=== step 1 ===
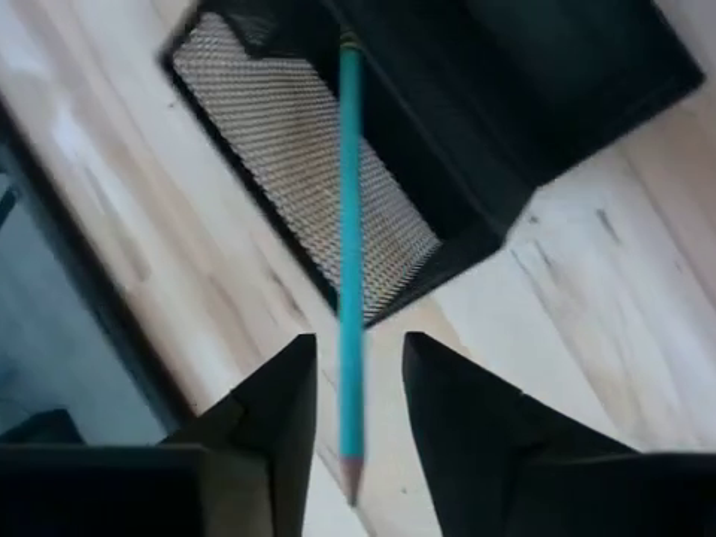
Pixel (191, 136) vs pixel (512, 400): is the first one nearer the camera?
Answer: Nope.
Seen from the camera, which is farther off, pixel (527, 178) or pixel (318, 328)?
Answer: Pixel (318, 328).
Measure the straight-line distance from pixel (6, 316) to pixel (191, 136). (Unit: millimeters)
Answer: About 2725 millimetres.
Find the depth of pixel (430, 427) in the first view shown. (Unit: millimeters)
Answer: About 88 millimetres.
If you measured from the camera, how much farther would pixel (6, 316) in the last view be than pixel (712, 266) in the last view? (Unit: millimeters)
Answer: About 2172 millimetres.
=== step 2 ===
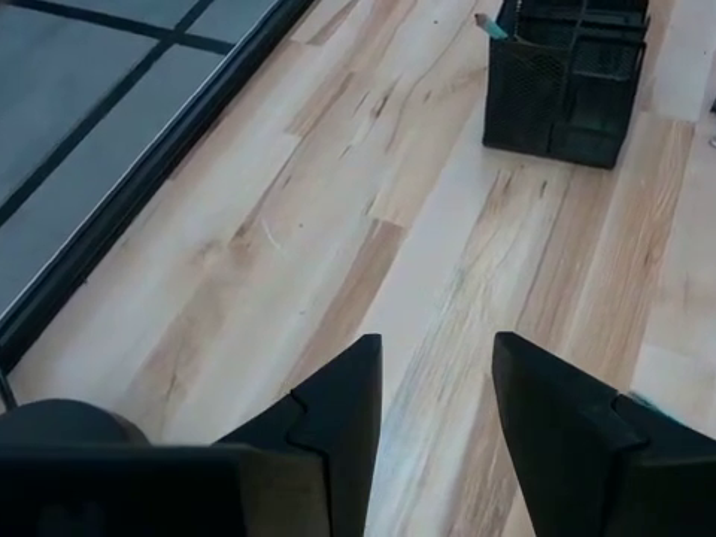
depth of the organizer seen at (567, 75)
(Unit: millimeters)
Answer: About 314 millimetres.
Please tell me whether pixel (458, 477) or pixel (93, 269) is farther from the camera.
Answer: Pixel (93, 269).
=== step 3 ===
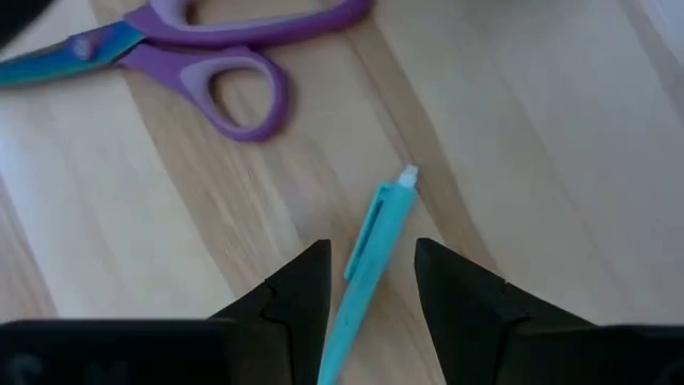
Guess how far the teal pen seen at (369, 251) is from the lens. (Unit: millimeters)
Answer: About 126 millimetres.
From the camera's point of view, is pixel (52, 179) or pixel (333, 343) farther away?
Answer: Pixel (52, 179).
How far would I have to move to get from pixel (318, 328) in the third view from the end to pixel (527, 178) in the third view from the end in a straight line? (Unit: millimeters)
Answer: About 154 millimetres.
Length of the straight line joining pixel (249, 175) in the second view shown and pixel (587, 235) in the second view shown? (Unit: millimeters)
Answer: About 281 millimetres.
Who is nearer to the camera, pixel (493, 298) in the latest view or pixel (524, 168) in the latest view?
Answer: Pixel (493, 298) in the latest view.
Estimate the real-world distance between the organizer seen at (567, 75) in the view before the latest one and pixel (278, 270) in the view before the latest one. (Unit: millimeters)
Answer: About 248 millimetres.
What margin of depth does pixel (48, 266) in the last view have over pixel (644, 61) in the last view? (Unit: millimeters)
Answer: About 59 millimetres.
